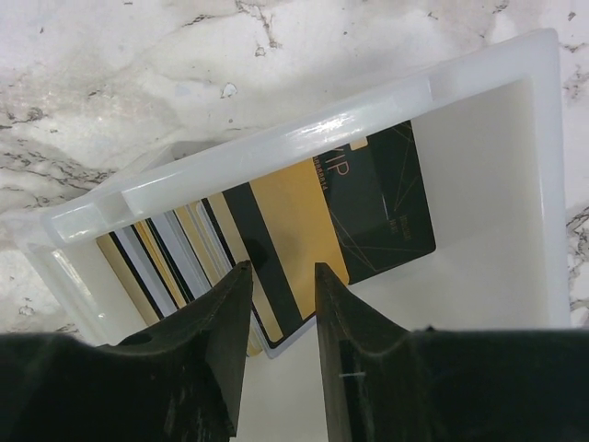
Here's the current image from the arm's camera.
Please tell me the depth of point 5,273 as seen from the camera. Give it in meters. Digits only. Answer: 0.164
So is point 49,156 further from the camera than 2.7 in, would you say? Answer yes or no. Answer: yes
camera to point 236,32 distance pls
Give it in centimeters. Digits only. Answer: 15.1
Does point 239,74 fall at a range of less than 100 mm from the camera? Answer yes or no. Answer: no
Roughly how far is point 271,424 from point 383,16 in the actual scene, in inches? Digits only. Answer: 9.4
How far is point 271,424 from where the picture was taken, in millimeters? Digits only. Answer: 229
